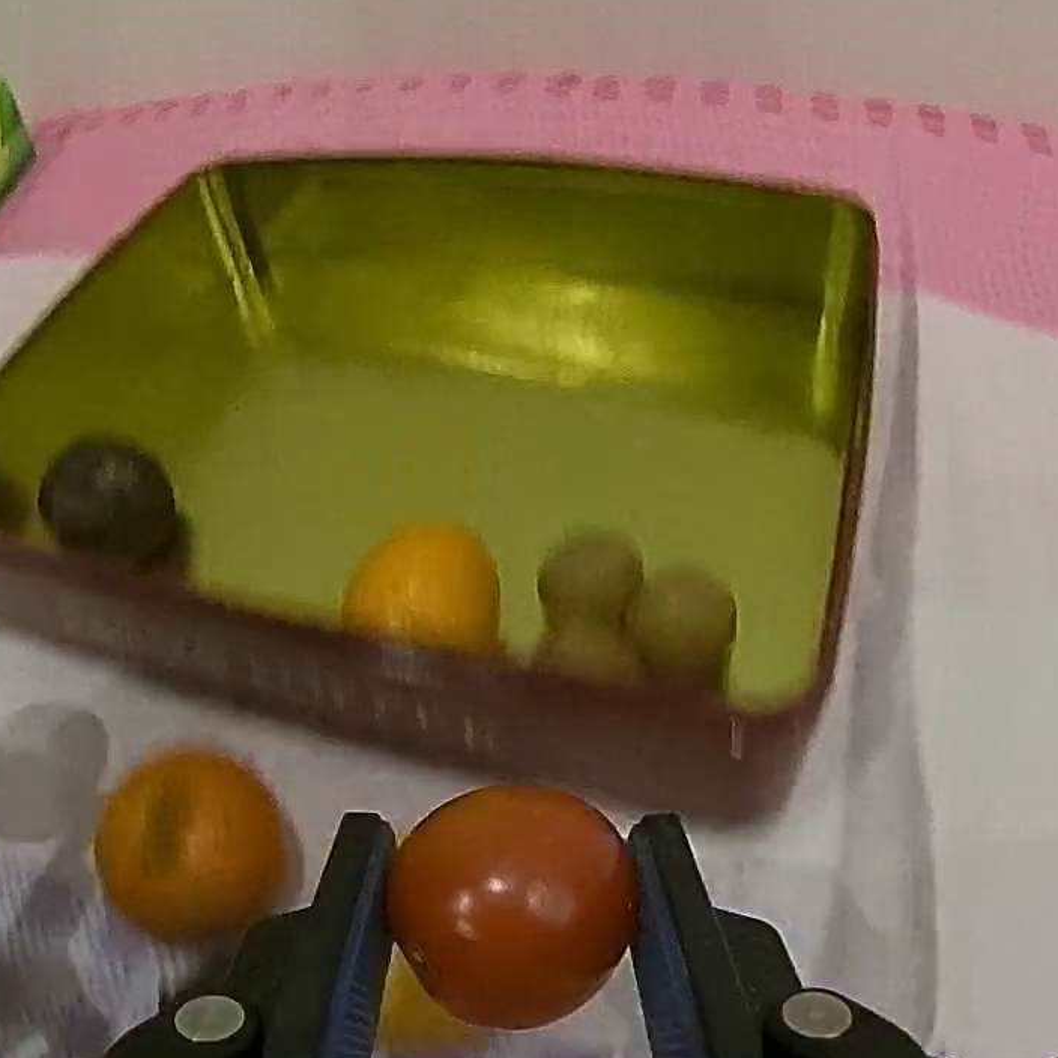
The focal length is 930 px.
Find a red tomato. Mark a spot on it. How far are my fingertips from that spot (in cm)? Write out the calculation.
Where the fingertips would meet: pixel (513, 859), depth ≈ 12.9 cm
Red tomato: pixel (508, 888), depth ≈ 10.3 cm
Forward = object depth − fingertip depth = 10.3 − 12.9 = -2.6 cm
Right of the fingertips ≈ -0.1 cm
Down from the fingertips ≈ -0.4 cm
Distance = √(forward² + right² + down²) = √((-2.6)² + (-0.1)² + (-0.4)²) = 2.6 cm
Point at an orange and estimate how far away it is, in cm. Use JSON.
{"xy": [191, 842], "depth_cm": 17.1}
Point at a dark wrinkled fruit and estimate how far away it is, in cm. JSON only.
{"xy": [107, 496], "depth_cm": 24.1}
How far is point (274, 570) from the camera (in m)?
0.248
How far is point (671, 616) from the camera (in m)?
0.196
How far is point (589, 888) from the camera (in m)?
0.106
